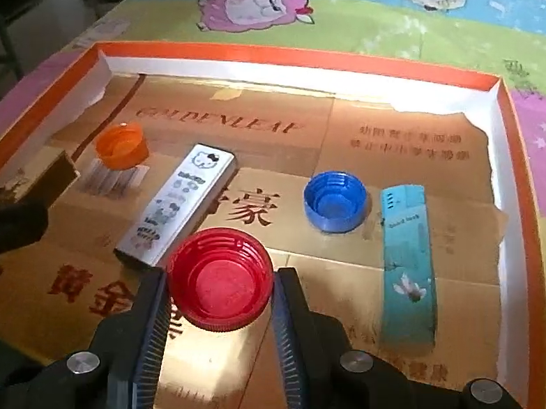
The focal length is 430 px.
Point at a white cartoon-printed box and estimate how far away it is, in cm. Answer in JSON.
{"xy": [178, 205], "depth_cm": 21.1}
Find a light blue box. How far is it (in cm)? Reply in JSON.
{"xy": [406, 263], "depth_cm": 16.9}
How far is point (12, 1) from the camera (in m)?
2.438
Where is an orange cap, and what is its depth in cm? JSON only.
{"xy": [122, 145], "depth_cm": 25.1}
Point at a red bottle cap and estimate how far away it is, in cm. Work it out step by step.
Location: (222, 279)
Opposite edges: (216, 227), (227, 332)
Apparent size = √((227 − 216)² + (332 − 227)²) = 106 px
Actual size ≈ 3.1 cm
Distance = focal length × actual size ÷ apparent size = 430 × 3.1 ÷ 106 = 12.6 cm
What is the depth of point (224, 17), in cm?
40.7
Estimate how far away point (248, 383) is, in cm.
15.7
